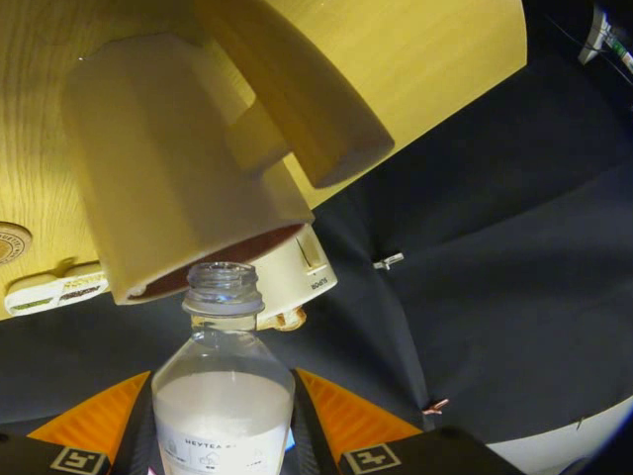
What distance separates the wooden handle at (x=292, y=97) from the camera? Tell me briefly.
In camera coordinates, the wooden handle at (x=292, y=97) has a depth of 6.6 cm.
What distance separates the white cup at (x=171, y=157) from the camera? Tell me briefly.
In camera coordinates, the white cup at (x=171, y=157) has a depth of 7.9 cm.
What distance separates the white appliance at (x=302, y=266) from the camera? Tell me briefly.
In camera coordinates, the white appliance at (x=302, y=266) has a depth of 44.4 cm.
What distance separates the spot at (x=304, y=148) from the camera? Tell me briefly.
In camera coordinates, the spot at (x=304, y=148) has a depth of 6.8 cm.
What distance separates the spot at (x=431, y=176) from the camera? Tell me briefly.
In camera coordinates, the spot at (x=431, y=176) has a depth of 109.8 cm.
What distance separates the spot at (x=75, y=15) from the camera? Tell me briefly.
In camera coordinates, the spot at (x=75, y=15) has a depth of 6.8 cm.
